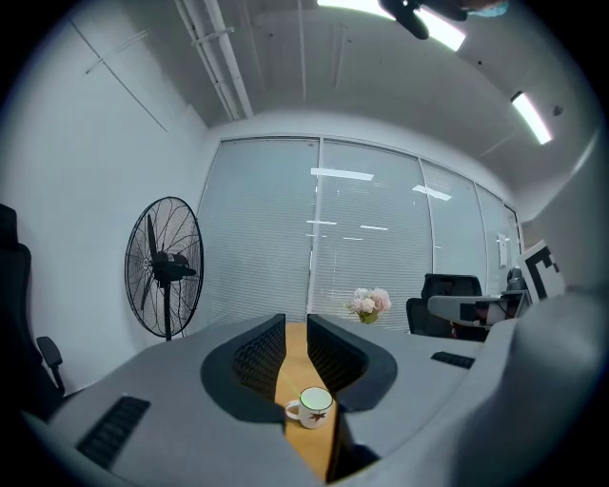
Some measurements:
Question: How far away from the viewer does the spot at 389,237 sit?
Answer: ~110.8 centimetres

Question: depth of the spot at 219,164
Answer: ~125.7 centimetres

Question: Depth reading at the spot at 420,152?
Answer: ~126.1 centimetres

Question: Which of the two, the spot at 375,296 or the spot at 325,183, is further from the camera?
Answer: the spot at 325,183

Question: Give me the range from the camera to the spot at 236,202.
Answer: ~118.0 centimetres

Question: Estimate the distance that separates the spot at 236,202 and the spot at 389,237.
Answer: ~135.9 centimetres

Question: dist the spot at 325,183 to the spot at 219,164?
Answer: ~111.1 centimetres

